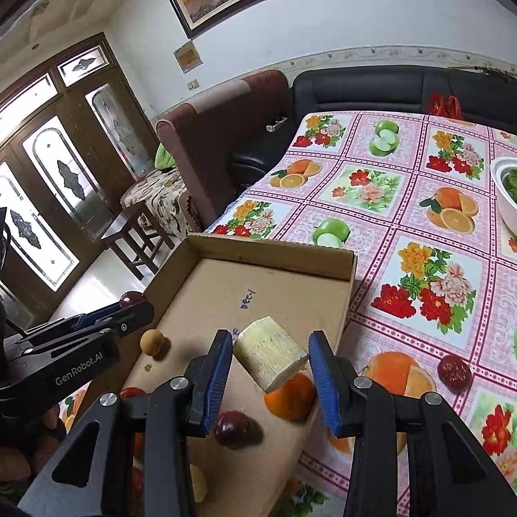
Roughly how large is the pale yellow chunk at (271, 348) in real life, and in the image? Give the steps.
Real span ≈ 2.9 cm
Edge pixels: (246, 371), (288, 335)
Span in the image = √((288 - 246)² + (371 - 335)²) = 55 px
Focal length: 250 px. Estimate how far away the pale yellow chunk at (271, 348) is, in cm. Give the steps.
Depth = focal length · real span / span in the image = 250 · 2.9 / 55 = 13.2 cm
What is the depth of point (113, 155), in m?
2.248
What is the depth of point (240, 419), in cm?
15.2
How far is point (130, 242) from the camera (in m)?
1.468
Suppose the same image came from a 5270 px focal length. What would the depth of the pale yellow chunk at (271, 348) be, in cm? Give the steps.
Depth = focal length · real span / span in the image = 5270 · 2.9 / 55 = 277.9 cm
